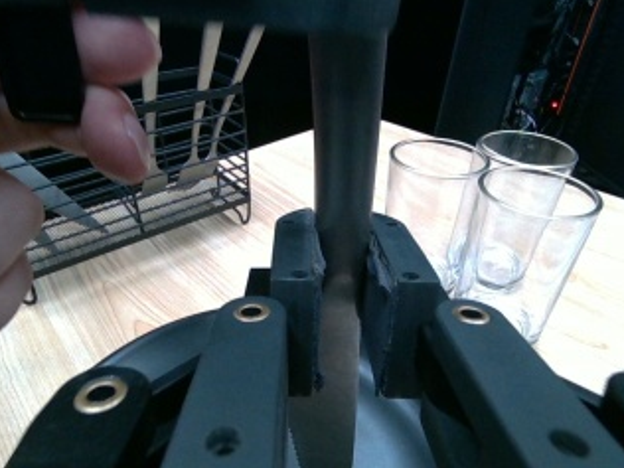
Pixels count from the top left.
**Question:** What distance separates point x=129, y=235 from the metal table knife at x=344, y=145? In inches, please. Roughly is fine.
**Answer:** 13 inches

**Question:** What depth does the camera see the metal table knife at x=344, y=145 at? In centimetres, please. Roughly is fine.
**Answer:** 8 centimetres

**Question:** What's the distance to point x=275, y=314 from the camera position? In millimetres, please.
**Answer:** 69 millimetres

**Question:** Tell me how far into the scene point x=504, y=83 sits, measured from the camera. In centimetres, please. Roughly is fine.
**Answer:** 139 centimetres

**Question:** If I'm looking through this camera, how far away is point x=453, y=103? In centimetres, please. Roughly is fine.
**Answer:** 148 centimetres

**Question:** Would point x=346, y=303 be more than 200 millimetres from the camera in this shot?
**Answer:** Nope

